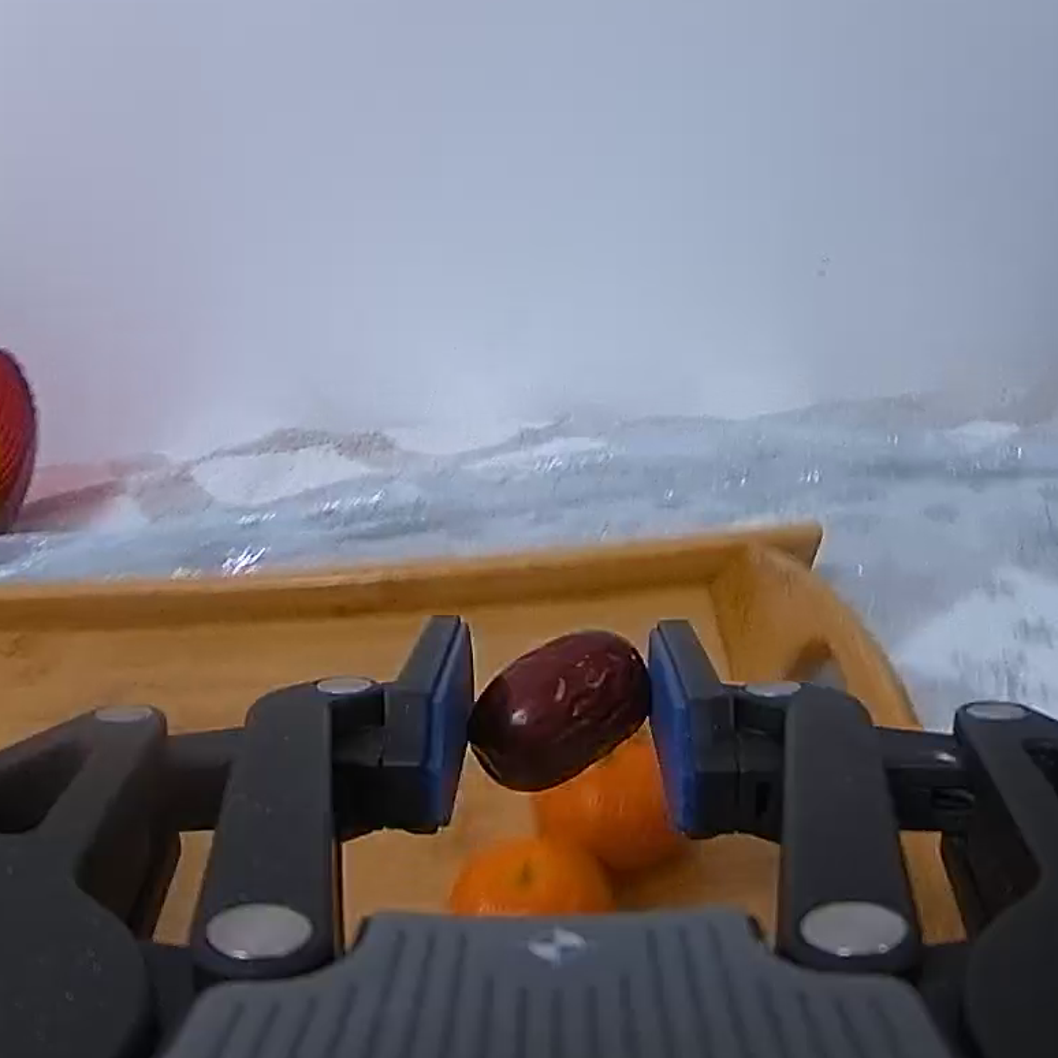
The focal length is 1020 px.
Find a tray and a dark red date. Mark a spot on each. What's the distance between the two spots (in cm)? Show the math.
Tray: pixel (189, 639), depth ≈ 36.3 cm
Dark red date: pixel (557, 710), depth ≈ 12.8 cm
Gap in the image plane ≈ 15.1 cm
Depth gap = 36.3 - 12.8 = 23.5 cm
Total distance = √(gap in the image plane² + depth gap²) = √(15.1² + 23.5²) = 27.9 cm
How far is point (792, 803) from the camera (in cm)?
7.6
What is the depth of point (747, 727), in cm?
10.2
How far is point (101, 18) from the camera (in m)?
0.60
